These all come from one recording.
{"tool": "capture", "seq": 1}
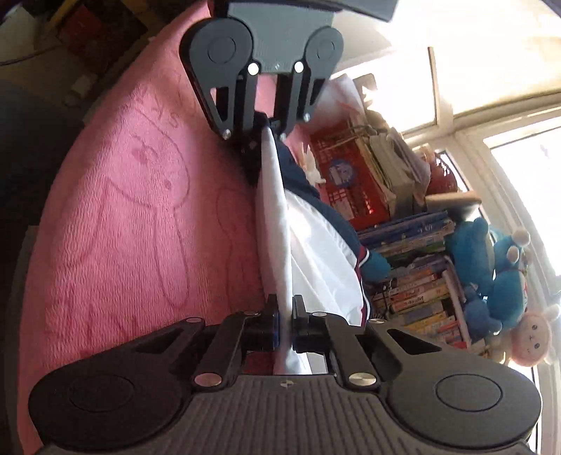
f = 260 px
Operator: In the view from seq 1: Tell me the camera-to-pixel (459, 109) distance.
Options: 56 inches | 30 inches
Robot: 30 inches
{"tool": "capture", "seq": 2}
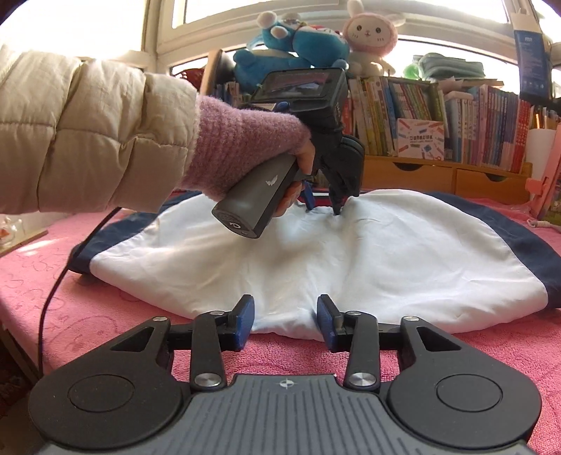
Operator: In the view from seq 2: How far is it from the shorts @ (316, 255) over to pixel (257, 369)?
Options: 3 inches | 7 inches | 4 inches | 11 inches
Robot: 4 inches
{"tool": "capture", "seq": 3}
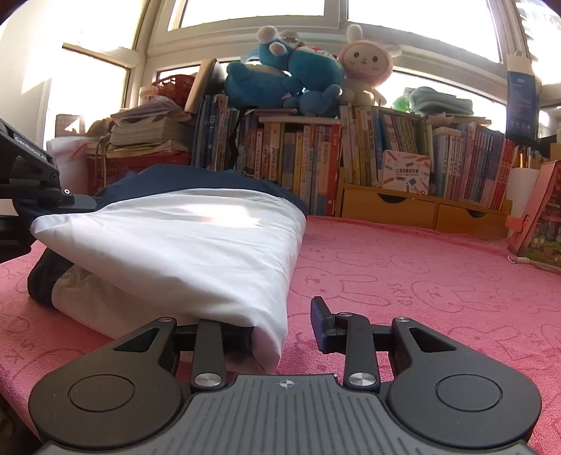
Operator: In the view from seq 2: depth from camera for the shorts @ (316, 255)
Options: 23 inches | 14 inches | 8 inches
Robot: 8 inches
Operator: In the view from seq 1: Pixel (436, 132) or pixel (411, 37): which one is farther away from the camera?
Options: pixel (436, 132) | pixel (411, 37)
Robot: pixel (436, 132)
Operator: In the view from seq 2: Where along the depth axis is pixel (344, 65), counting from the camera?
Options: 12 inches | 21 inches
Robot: 21 inches
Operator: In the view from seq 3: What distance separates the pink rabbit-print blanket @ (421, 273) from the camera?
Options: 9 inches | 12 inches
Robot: 12 inches
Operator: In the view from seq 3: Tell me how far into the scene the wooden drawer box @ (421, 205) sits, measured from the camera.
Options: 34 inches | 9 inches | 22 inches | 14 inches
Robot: 22 inches
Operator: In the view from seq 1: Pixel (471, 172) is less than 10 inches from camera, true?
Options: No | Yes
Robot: No
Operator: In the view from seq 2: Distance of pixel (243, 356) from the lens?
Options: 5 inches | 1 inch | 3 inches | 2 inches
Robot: 5 inches
